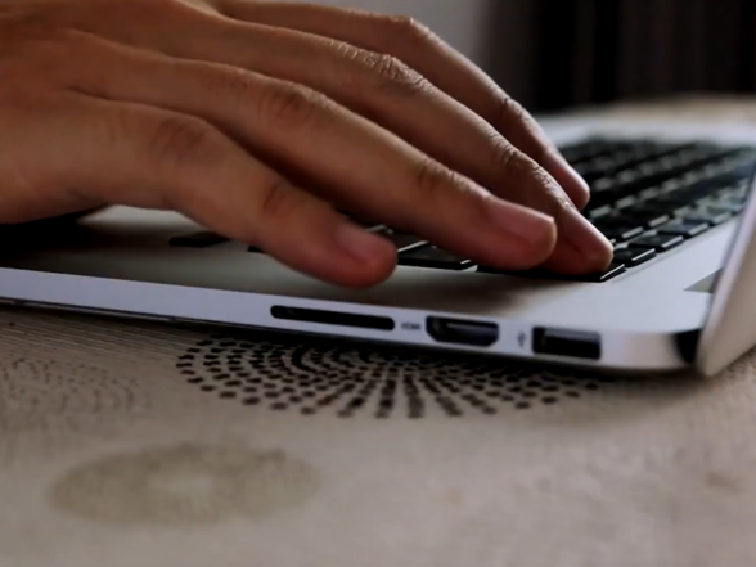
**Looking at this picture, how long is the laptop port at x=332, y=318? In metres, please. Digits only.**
0.02

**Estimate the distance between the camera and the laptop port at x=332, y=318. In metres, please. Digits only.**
0.30

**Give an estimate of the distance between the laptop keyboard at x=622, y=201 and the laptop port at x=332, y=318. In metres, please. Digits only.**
0.14

